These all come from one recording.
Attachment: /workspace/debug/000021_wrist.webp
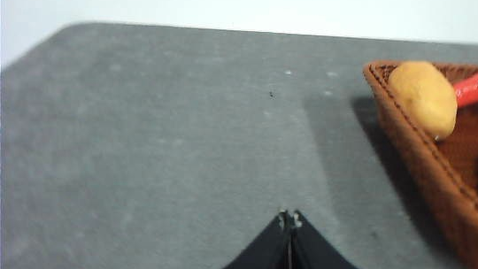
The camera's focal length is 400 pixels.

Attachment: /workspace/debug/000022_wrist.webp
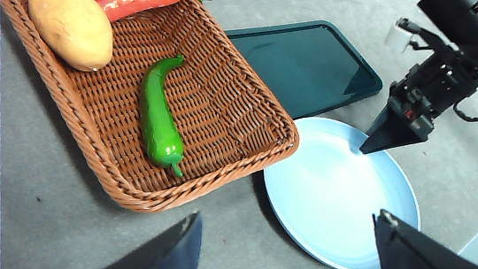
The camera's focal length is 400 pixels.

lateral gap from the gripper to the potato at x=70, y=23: 0.20 m left
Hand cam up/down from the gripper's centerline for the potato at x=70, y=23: Up
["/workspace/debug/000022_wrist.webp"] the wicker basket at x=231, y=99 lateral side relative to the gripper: Left
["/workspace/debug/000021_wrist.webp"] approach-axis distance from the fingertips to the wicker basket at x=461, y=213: 0.10 m
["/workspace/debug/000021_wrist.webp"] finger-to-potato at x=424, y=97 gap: 0.29 m
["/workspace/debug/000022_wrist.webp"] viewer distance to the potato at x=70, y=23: 0.36 m
